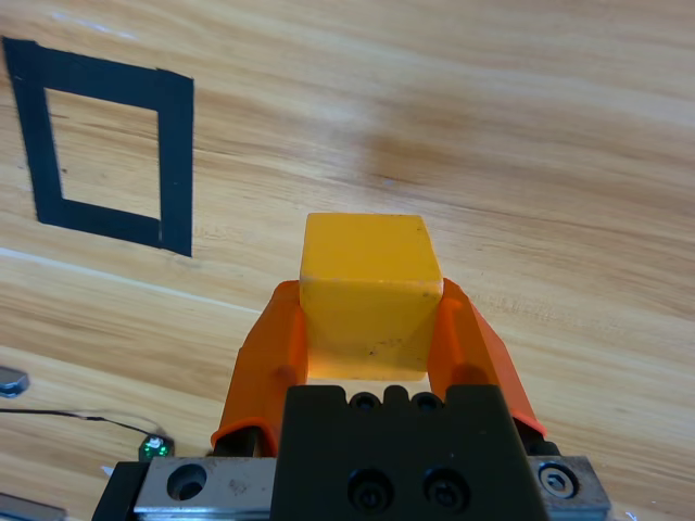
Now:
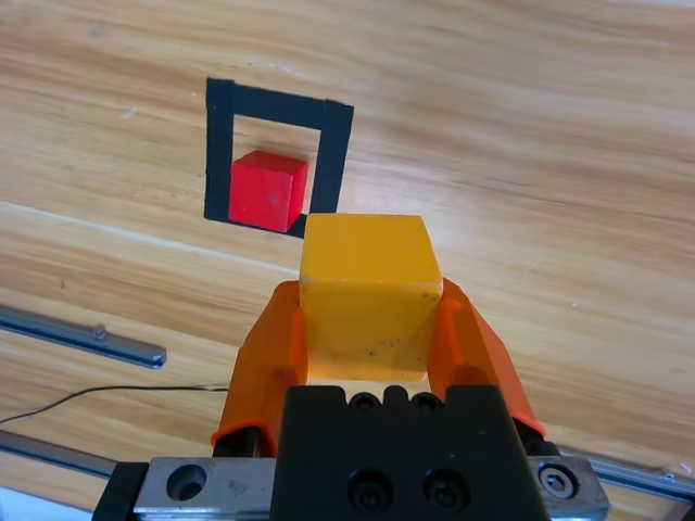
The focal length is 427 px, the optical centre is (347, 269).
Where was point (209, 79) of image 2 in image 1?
[4, 40]
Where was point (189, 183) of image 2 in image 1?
[11, 178]
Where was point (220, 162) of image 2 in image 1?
[42, 151]
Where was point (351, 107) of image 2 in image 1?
[189, 80]
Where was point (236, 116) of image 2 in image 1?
[48, 91]
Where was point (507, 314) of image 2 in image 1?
hidden
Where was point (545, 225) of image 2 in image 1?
[452, 236]
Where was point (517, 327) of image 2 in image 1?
hidden
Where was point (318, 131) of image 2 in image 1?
[155, 113]
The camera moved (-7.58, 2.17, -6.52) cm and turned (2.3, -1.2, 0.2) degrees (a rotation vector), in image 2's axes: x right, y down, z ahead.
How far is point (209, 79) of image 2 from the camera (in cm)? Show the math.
In image 1: (4, 40)
Lens distortion: small
With the camera's turn undone = (4, 40) rotated by (-2.3, 1.2, -0.2) degrees = (24, 66)
Disparity in x = 24 - 209 = -185 px
Pixels from centre = 24 - 347 = -323 px
Depth = (focal length × move right - pixels from centre × move ahead) / disparity = (427 × (-7.58) - (-323) × (-6.52)) / (-185) = (-3236.66 - 2105.96) / (-185) = -5342.62 / (-185) = 28.9 cm
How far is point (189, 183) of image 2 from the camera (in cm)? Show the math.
In image 1: (11, 178)
Lens distortion: small
With the camera's turn undone = (11, 178) rotated by (-2.3, 1.2, -0.2) degrees = (27, 198)
Disparity in x = 27 - 189 = -162 px
Pixels from centre = 27 - 347 = -320 px
Depth = (focal length × move right - pixels from centre × move ahead) / disparity = (427 × (-7.58) - (-320) × (-6.52)) / (-162) = (-3236.66 - 2086.4) / (-162) = -5323.06 / (-162) = 32.9 cm
